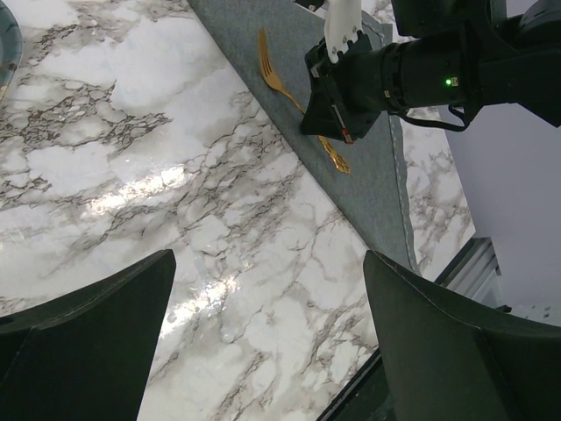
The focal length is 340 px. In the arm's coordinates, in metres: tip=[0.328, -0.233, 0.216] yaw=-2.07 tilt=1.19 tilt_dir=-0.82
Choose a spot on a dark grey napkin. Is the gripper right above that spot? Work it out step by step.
Dark grey napkin: at (371, 195)
Where the gripper would land: (138, 271)
Gap right in the picture ≈ 0.325 m
Gap up in the picture ≈ 0.121 m
Picture right, in the arm's axes = (cos(yaw), sin(yaw)) = (cos(-2.07), sin(-2.07)) = (-0.479, -0.878)
Picture up, in the arm's axes = (-sin(yaw), cos(yaw)) = (0.878, -0.479)
Move = gap right × picture right + gap up × picture up = 0.325 × (-0.479, -0.878) + 0.121 × (0.878, -0.479) = (-0.049, -0.343) m
Goal = tip + move = (0.328, -0.233) + (-0.049, -0.343) = (0.279, -0.576) m
Length of the move = √((-0.049)² + (-0.343)²) = 0.346 m
Lined up (within 0.02 m)? 0.346 ≥ 0.02, so no
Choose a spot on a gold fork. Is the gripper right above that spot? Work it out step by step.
Gold fork: at (269, 74)
Where the gripper would land: (138, 271)
Gap right in the picture ≈ 0.128 m
Gap up in the picture ≈ 0.237 m
Picture right, in the arm's axes = (cos(yaw), sin(yaw)) = (cos(-2.07), sin(-2.07)) = (-0.479, -0.878)
Picture up, in the arm's axes = (-sin(yaw), cos(yaw)) = (0.878, -0.479)
Move = gap right × picture right + gap up × picture up = 0.128 × (-0.479, -0.878) + 0.237 × (0.878, -0.479) = (0.147, -0.226) m
Goal = tip + move = (0.328, -0.233) + (0.147, -0.226) = (0.475, -0.459) m
Length of the move = √(0.147² + (-0.226)²) = 0.270 m
Lined up (within 0.02 m)? 0.270 ≥ 0.02, so no
